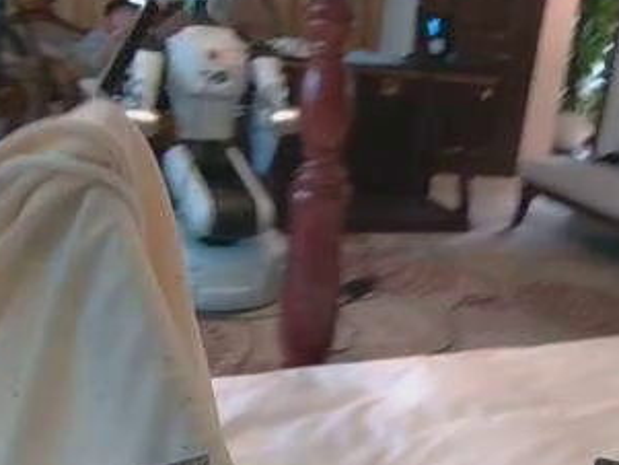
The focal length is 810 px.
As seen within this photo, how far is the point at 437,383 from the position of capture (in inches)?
42.43

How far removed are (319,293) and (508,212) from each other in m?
3.698

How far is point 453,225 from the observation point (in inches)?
166.59

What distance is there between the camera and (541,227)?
14.711 feet

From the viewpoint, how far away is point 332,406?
1.012m

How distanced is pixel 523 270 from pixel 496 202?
1.265 m

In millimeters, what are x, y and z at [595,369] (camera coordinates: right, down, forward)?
(431, 206, 1177)

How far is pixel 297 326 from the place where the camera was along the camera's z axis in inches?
48.21

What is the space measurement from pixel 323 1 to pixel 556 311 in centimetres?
242.7

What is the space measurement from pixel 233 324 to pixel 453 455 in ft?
6.420

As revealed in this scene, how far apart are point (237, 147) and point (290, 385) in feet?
7.916

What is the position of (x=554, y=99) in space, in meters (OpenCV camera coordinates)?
(1.737, -0.937, 5.662)

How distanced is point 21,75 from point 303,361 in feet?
10.081

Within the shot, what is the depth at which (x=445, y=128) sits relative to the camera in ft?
13.776

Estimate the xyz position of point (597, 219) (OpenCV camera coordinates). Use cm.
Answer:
(138.7, -6.5, 380.0)

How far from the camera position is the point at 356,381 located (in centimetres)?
108.1

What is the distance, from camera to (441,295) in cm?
331.3

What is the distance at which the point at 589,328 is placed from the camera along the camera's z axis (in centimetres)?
308.5
